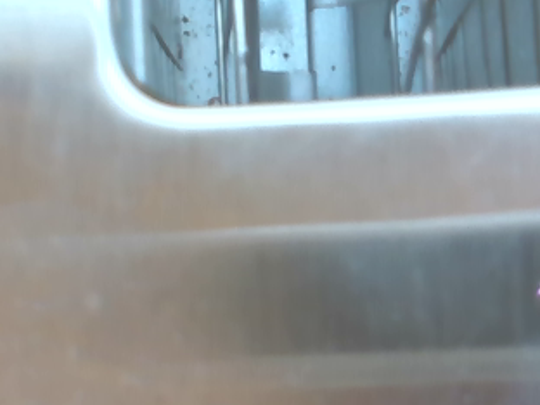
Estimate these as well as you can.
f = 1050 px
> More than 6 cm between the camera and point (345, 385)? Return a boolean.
true
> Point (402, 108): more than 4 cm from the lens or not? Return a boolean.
true
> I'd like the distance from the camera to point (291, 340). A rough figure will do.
8 cm
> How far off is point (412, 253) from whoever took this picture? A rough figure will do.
8 cm
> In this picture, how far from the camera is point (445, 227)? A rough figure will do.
8 cm
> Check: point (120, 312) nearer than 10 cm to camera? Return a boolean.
true
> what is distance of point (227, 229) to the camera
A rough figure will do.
8 cm
